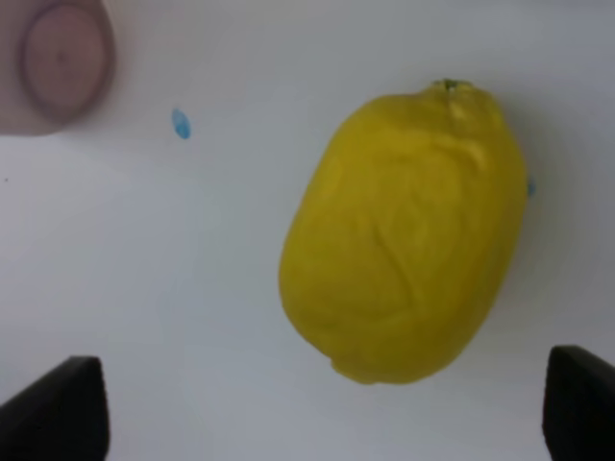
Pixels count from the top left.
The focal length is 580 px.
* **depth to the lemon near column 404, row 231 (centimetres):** 15
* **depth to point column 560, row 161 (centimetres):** 18
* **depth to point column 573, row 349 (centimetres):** 11
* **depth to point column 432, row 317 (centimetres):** 15
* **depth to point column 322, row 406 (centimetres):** 21
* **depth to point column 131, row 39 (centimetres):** 22
